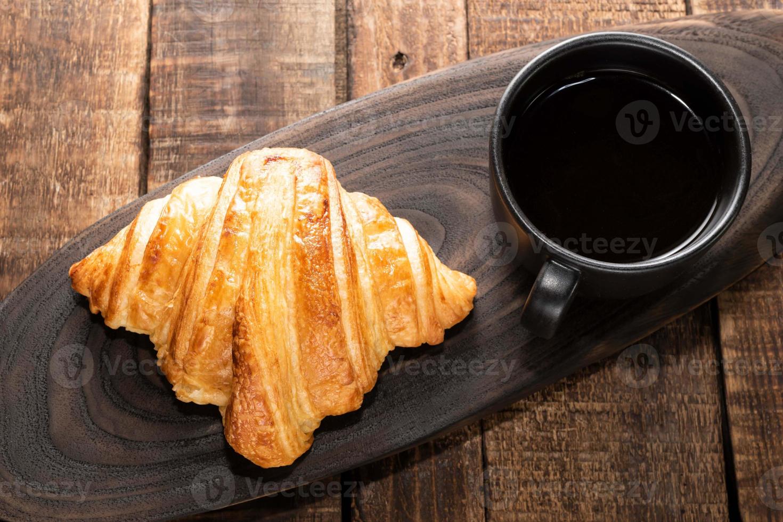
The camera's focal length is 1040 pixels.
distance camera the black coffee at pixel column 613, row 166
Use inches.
14.1
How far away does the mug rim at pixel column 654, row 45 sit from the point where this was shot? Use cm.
34.8
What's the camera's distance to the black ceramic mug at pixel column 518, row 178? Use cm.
35.7
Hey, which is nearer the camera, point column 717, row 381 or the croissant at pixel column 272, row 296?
croissant at pixel column 272, row 296
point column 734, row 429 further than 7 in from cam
yep
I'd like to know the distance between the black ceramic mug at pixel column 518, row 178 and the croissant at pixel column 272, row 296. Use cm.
9.3
